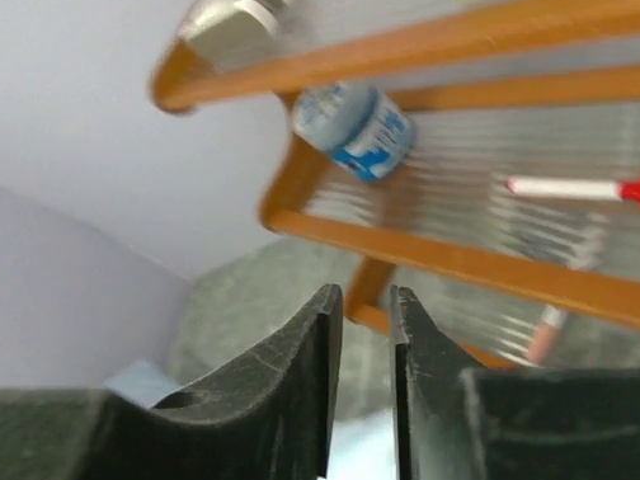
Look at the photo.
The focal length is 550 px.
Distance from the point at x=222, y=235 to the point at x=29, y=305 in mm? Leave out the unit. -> 295
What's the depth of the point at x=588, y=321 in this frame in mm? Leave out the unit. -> 403
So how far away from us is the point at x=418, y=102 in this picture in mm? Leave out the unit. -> 410
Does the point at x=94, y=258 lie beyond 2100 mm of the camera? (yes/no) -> No
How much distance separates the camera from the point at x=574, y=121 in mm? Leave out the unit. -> 307
